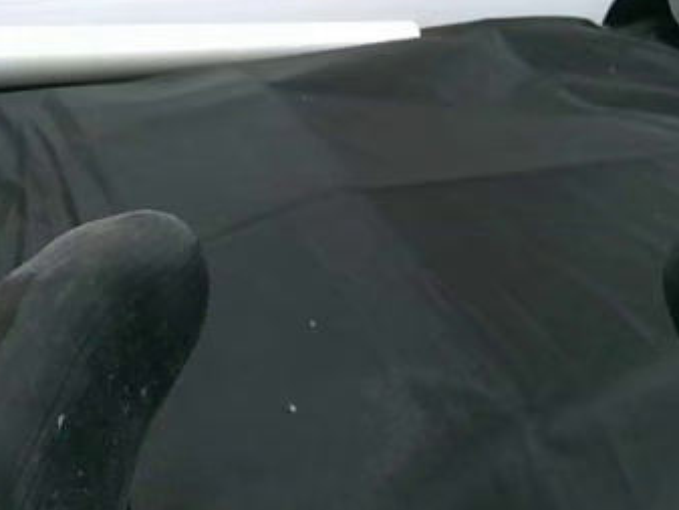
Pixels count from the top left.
Input: Let me know the depth of the spot at pixel column 351, row 317. Tell me briefly.
Output: The spot at pixel column 351, row 317 sits about 0.244 m away.
Input: depth check: the spot at pixel column 540, row 331 beyond the spot at pixel column 71, row 335?
Output: yes
Input: depth from camera for the spot at pixel column 51, row 440
Tell me briefly.
Output: 0.065 m, roughly.
Input: Between the spot at pixel column 162, row 327 and the spot at pixel column 351, row 442, which is nearer the lens? Tell me briefly.
Output: The spot at pixel column 162, row 327 is closer.
Input: Looking at this photo, what's the depth of the spot at pixel column 458, row 367? Tell me briefly.
Output: Roughly 0.223 m from the viewpoint.
